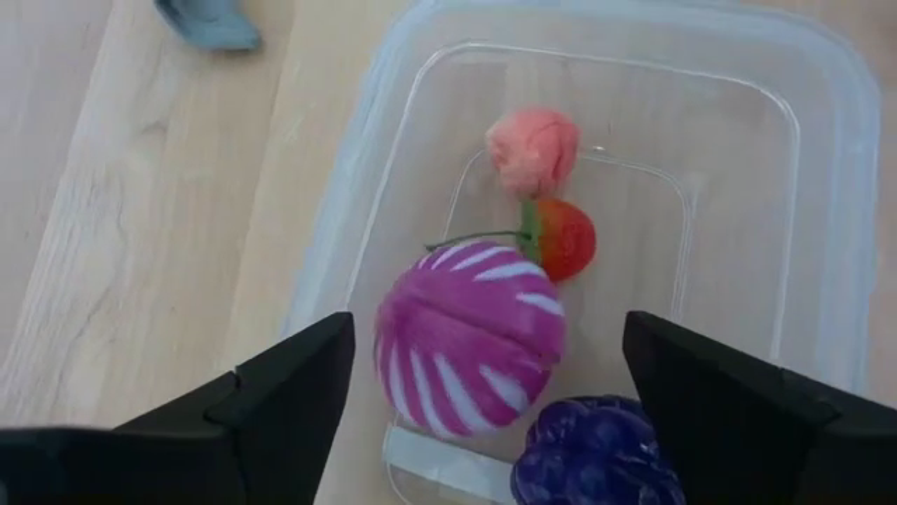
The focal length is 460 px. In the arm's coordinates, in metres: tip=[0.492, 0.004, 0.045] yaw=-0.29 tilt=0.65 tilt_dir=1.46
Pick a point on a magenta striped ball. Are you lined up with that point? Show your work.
Magenta striped ball: pixel (470, 337)
Where the gripper would land if lowered straight down: (493, 335)
Offset right in the picture ~ -0.005 m
Offset up in the picture ~ 0.000 m
Picture right, in the arm's axes = (cos(yaw), sin(yaw)) = (cos(-0.29), sin(-0.29)) = (0.958, -0.286)
Picture up, in the arm's axes = (-sin(yaw), cos(yaw)) = (0.286, 0.958)
Move = offset right * picture right + offset up * picture up = -0.005 * (0.958, -0.286) + 0.000 * (0.286, 0.958) = (-0.005, 0.001) m
Target = tip + move = (0.492, 0.004) + (-0.005, 0.001) = (0.487, 0.005) m
Length of the move = sqrt((-0.005)**2 + 0.001**2) = 0.005 m
Lined up (within 0.02 m)? 0.005 < 0.02, so yes
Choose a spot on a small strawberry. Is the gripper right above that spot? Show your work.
Small strawberry: pixel (564, 240)
Where the gripper would land if lowered straight down: (493, 335)
Offset right in the picture ~ 0.021 m
Offset up in the picture ~ 0.031 m
Picture right, in the arm's axes = (cos(yaw), sin(yaw)) = (cos(-0.29), sin(-0.29)) = (0.958, -0.286)
Picture up, in the arm's axes = (-sin(yaw), cos(yaw)) = (0.286, 0.958)
Move = offset right * picture right + offset up * picture up = 0.021 * (0.958, -0.286) + 0.031 * (0.286, 0.958) = (0.029, 0.024) m
Target = tip + move = (0.492, 0.004) + (0.029, 0.024) = (0.521, 0.028) m
Length of the move = sqrt(0.029**2 + 0.024**2) = 0.038 m
Lined up (within 0.02 m)? 0.038 >= 0.02, so no
